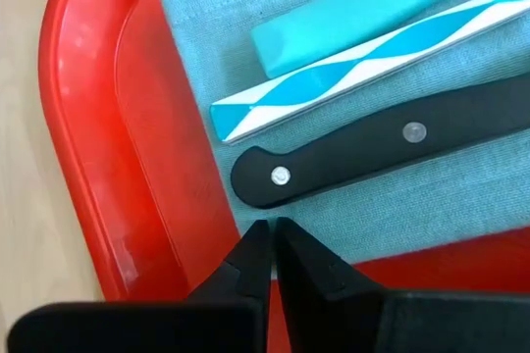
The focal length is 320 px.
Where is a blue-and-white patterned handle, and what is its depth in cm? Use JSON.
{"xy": [363, 68], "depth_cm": 9.9}
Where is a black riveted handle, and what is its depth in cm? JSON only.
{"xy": [382, 137], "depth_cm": 9.9}
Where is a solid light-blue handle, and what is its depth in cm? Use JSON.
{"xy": [333, 24], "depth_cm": 10.4}
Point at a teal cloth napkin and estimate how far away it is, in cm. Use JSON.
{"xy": [394, 208], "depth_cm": 10.5}
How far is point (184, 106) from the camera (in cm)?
12.0
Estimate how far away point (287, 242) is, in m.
0.084
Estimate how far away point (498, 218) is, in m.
0.098
